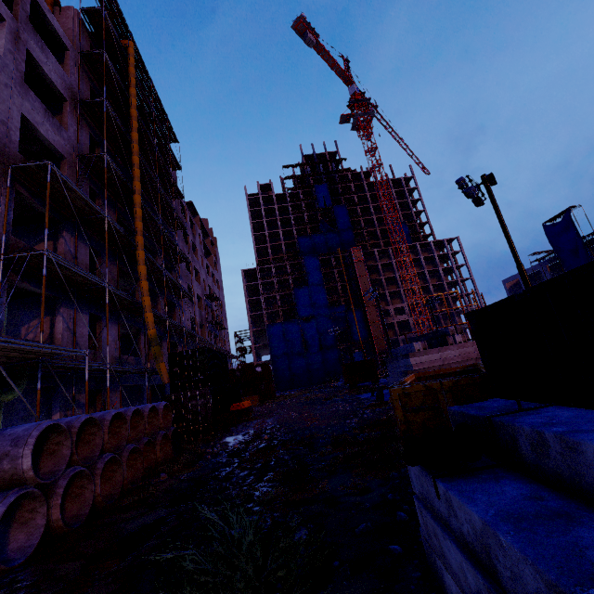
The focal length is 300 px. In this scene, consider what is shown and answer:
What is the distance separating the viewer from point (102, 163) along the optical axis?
1764cm

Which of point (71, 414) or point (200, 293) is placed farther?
point (200, 293)

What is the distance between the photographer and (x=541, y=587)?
4.45ft

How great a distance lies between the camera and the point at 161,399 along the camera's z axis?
51.3ft

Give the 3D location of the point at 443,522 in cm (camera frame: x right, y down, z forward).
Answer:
(123, 190, 250)

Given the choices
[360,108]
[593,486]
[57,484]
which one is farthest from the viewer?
[360,108]

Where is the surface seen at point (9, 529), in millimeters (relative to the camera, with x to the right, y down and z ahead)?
(-5354, 4333, 5535)

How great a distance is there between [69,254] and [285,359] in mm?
57734

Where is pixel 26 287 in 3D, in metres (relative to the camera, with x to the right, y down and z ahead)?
(-11.17, -0.40, 12.26)

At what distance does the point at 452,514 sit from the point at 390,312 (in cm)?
7699

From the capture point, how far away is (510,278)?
48.4 meters

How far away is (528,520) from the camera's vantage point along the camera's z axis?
5.57ft

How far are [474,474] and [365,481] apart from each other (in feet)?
15.0

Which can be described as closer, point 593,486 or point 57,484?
point 593,486

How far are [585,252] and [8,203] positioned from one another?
166ft

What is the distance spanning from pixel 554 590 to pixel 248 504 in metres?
5.92

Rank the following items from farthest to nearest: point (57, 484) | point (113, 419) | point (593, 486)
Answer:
point (113, 419) → point (57, 484) → point (593, 486)

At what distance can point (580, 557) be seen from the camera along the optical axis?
1.35 m

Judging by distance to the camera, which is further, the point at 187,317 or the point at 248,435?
the point at 187,317

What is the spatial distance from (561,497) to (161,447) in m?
12.9

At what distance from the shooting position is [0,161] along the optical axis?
1179cm

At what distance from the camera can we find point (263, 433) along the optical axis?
1467 centimetres

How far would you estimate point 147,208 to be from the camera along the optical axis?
72.4 ft
